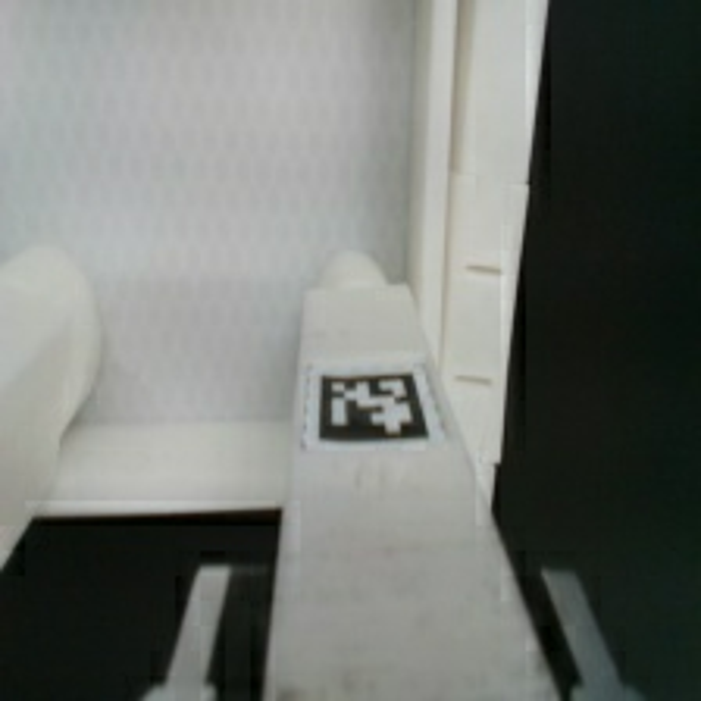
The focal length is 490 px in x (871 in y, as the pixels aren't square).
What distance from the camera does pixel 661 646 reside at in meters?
0.21

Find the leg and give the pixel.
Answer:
(377,408)

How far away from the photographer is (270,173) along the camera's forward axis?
0.550ft

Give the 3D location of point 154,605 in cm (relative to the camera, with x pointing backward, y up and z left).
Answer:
(-19.2, -5.7, 7.8)

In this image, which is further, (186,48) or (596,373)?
(596,373)

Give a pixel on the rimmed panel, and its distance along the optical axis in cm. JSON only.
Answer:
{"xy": [220, 189], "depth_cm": 16.7}

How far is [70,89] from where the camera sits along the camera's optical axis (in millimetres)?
159

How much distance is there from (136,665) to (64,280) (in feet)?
0.30

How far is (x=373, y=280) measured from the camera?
16.6 centimetres

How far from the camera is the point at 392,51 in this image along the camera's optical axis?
6.45 inches

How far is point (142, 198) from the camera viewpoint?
166 millimetres

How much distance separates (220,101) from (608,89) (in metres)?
0.13

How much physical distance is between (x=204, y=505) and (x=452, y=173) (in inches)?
3.79

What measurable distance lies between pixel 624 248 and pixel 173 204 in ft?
0.53

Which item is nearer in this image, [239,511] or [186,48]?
[186,48]

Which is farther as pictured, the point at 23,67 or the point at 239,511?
the point at 239,511

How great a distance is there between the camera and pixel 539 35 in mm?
140

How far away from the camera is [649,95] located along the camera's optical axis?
0.571ft

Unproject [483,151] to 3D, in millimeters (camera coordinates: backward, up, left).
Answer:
(-145, 32, -37)
